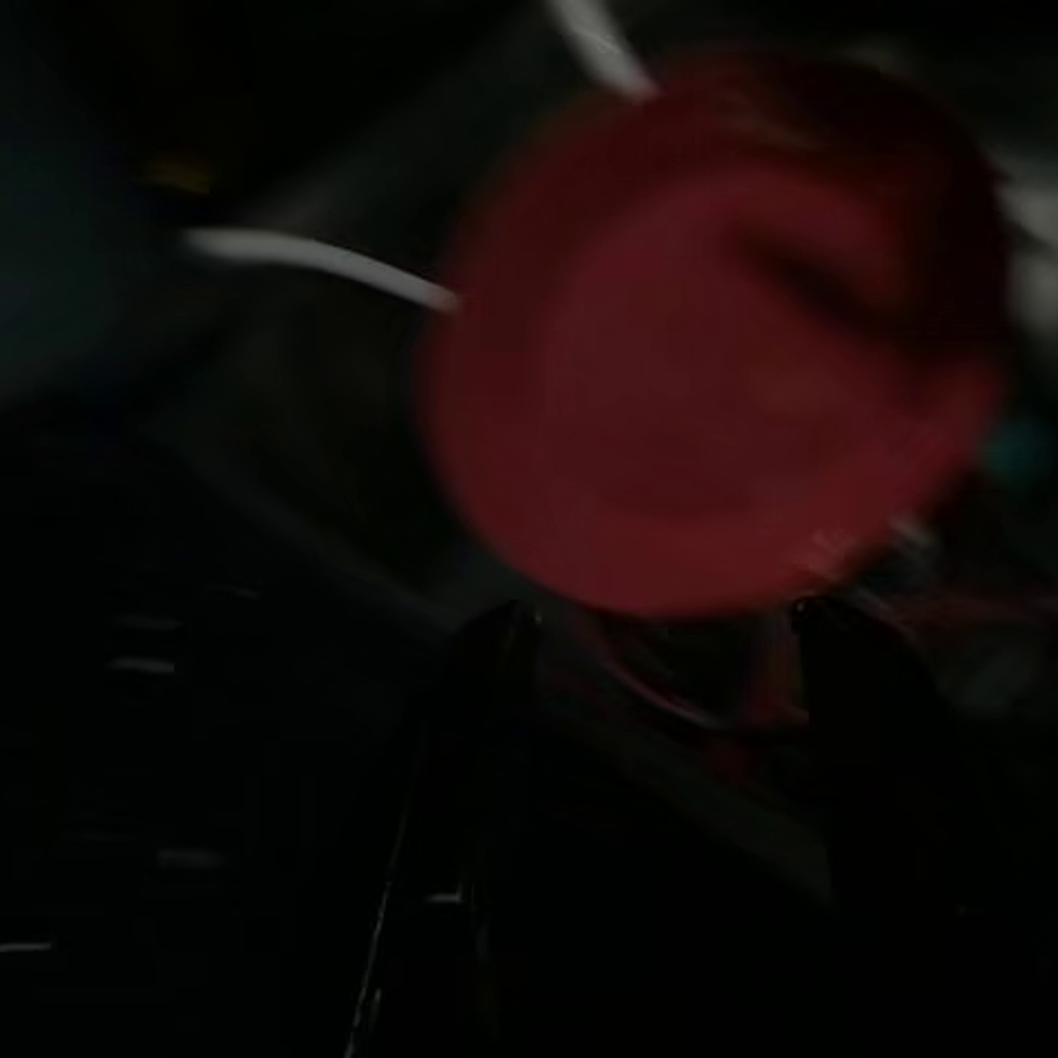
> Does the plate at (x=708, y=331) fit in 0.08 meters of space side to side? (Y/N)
N
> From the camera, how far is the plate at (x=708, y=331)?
0.311 meters
